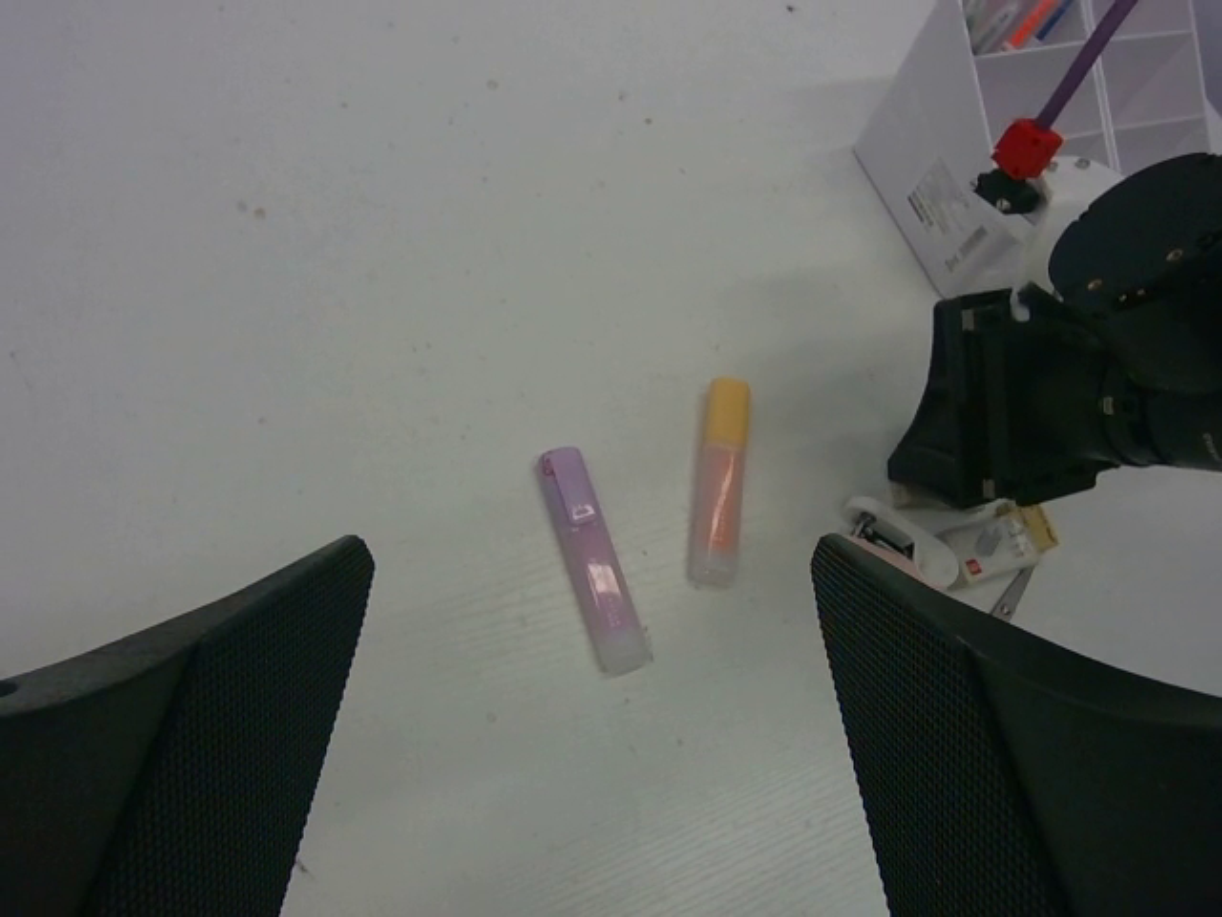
Prompt: Set the gripper width for the lilac highlighter located at x=617, y=635: how wide is it (millimeters)? No need to be exact. Return JSON.
Response: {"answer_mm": 25}

Prompt: How long is the lilac highlighter located at x=617, y=635 at its longest point (millimeters)? No need to be exact. Return JSON.
Response: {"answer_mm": 118}

Prompt: From this vantage point, how far off is the lilac highlighter located at x=617, y=635 (millimeters)? No need to be exact. Return JSON.
Response: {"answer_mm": 365}

Prompt: I'd like the distance from the camera to the white organiser box. Report lengths in millimeters. No need to be exact. Return JSON.
Response: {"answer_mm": 509}

Prompt: What's the spatial distance between the lilac highlighter located at x=617, y=635 and the white organiser box located at x=1135, y=115 (millimeters)? No need to be exact. Return JSON.
Response: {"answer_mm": 504}

